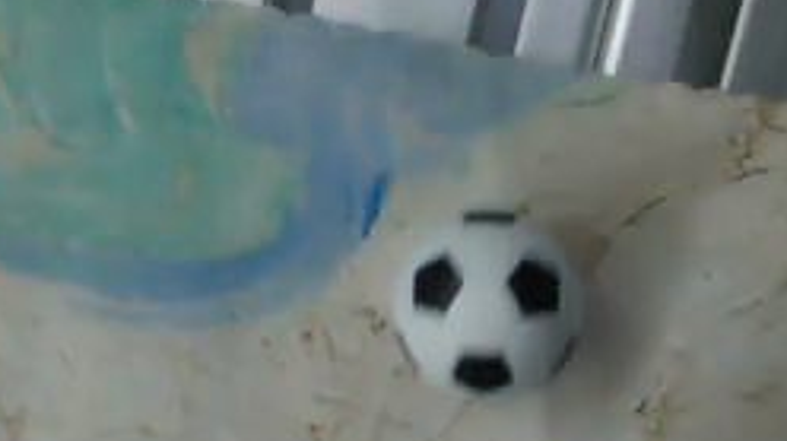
Looking at the soccer ball, how wide is it?
a: 33 millimeters
b: 176 millimeters
c: 58 millimeters
d: 101 millimeters
Answer:
a
Estimate how far from the lens the soccer ball is.
a: 126 millimeters
b: 251 millimeters
c: 63 millimeters
Answer:
b
